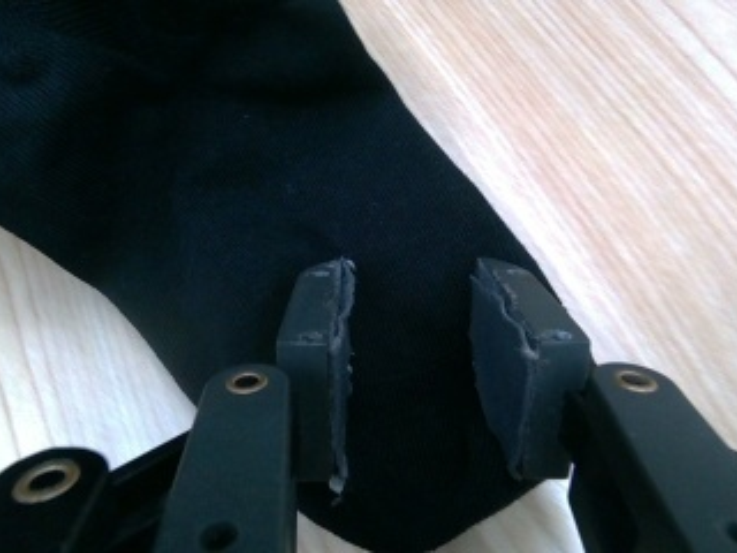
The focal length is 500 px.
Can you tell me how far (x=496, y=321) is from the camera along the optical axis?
0.083 metres

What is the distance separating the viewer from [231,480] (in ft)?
0.168

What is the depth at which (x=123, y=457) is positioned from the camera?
11.2 cm

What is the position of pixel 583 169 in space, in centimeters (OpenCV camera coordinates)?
(5.6, -2.8, 12.9)

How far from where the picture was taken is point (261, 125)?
0.377 feet

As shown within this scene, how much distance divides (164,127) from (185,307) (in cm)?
5.3

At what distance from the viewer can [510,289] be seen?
8.4 centimetres

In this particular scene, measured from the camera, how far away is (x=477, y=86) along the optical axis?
143 millimetres

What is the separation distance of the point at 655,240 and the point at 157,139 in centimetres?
12.5

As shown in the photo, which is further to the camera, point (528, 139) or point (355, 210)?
point (528, 139)

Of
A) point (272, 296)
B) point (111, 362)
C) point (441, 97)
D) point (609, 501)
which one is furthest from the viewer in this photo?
point (441, 97)

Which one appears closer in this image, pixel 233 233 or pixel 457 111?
pixel 233 233

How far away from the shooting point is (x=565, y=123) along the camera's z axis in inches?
5.33

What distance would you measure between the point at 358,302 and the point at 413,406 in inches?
0.88

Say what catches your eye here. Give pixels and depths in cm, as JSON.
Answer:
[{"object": "pale wood-grain tabletop", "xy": [687, 173], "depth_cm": 12.6}]

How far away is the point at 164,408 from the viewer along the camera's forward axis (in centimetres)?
11.5

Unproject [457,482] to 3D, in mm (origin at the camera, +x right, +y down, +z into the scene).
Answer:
(15, 36, 86)

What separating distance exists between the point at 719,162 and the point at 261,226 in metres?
0.116
